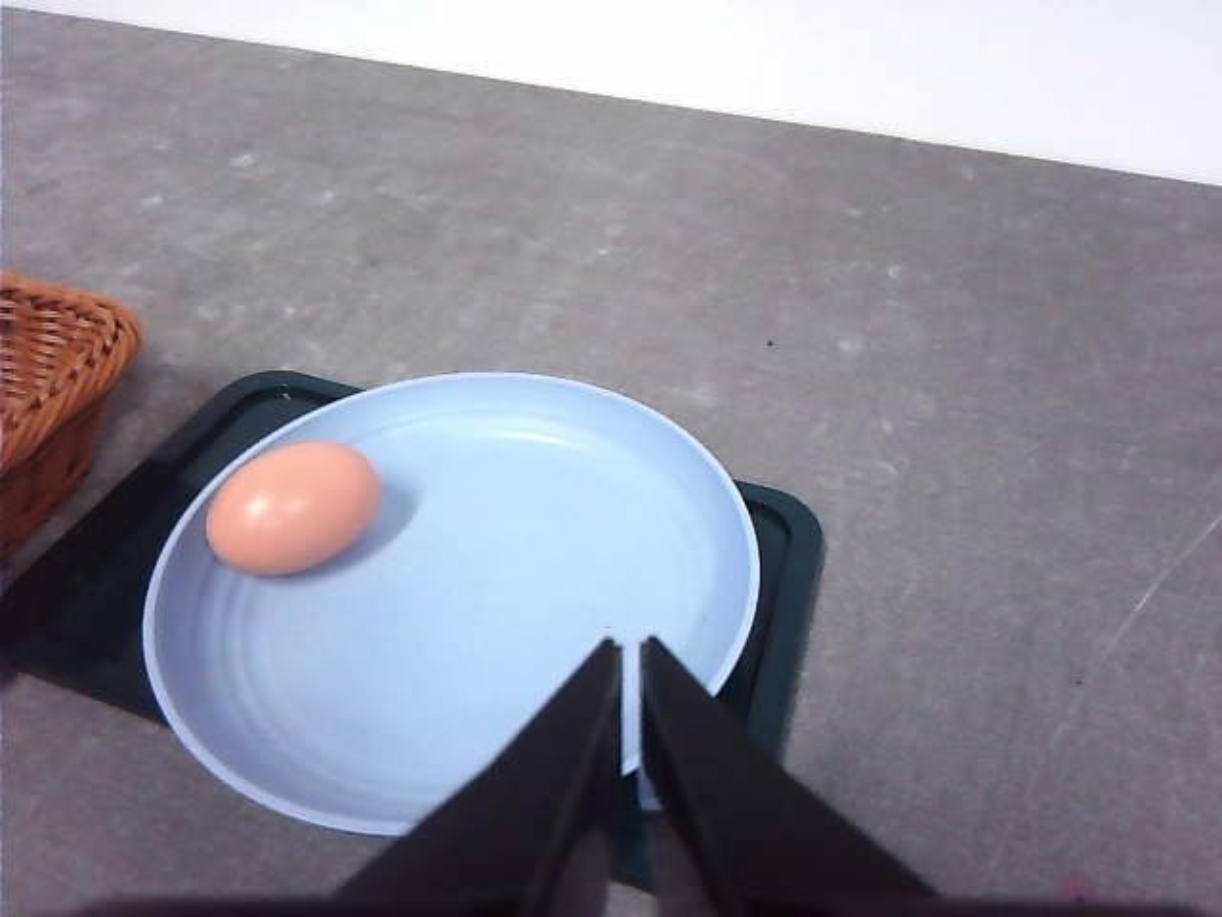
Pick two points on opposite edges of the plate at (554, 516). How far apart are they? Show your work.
True size ≈ 19.5 cm
Edge pixels: (162, 710), (714, 461)
Size in the image = √((714 - 162)² + (710 - 461)²) = 606 px
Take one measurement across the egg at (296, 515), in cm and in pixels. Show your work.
True size ≈ 4.2 cm
Edge pixels: (265, 453), (319, 562)
Size in the image = √((319 - 265)² + (562 - 453)²) = 122 px
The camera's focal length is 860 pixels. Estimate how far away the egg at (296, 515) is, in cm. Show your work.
Distance from the camera = focal length · true size / size in the image = 860 · 4.2 / 122 = 29.6 cm
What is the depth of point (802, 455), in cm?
38.1
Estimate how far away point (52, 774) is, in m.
0.26
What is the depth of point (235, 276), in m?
0.47
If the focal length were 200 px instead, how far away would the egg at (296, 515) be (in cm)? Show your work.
Distance from the camera = focal length · true size / size in the image = 200 · 4.2 / 122 = 6.9 cm
